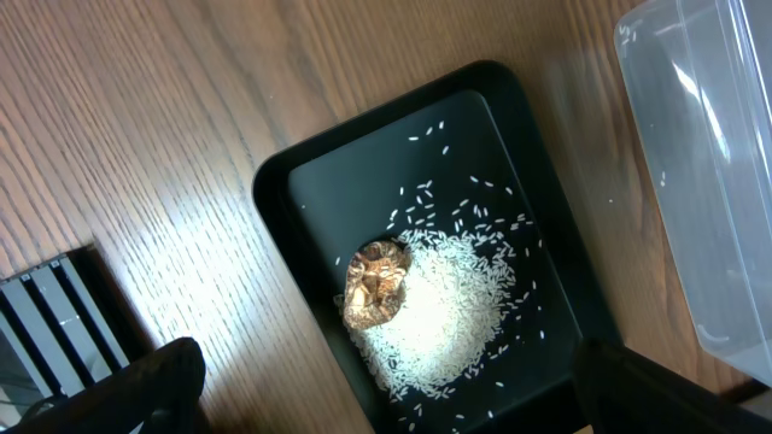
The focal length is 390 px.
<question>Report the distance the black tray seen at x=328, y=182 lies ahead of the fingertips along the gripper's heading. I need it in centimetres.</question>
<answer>19.6 centimetres.</answer>
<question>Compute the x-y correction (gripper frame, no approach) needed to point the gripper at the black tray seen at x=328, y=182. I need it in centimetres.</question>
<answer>4.3 centimetres left, then 3.0 centimetres down.</answer>
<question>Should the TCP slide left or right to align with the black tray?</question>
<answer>Left.</answer>
